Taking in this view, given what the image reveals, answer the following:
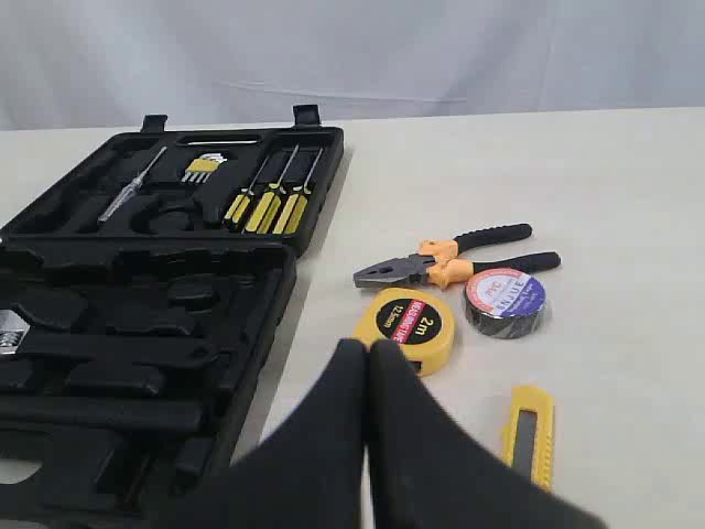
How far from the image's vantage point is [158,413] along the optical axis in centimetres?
29.8

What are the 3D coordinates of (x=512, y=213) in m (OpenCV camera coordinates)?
(0.138, -0.025, 0.466)

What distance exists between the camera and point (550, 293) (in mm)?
379

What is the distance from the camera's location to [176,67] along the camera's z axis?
2.651ft

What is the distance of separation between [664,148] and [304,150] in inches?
14.06

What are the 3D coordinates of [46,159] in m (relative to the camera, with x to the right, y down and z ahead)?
(-0.362, -0.098, 0.651)

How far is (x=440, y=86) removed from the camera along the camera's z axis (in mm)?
781

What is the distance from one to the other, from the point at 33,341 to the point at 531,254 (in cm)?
35.2

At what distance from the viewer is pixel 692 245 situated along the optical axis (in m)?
0.41

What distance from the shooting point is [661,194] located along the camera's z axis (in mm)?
471

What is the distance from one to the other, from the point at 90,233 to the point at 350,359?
43.1cm

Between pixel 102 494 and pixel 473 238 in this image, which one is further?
pixel 473 238

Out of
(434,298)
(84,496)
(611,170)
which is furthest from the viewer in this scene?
(611,170)

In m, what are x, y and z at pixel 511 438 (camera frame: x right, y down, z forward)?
(0.085, 0.104, 0.289)

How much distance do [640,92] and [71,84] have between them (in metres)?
0.83

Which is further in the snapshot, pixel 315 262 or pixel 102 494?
pixel 315 262

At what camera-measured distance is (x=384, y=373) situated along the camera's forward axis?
99 mm

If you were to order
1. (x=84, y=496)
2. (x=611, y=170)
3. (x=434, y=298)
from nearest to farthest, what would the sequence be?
(x=84, y=496) < (x=434, y=298) < (x=611, y=170)

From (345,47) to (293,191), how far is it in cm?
35.4

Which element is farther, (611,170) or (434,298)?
(611,170)

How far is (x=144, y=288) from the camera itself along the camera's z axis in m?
0.42

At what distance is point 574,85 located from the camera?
756 mm

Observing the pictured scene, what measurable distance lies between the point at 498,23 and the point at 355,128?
257mm
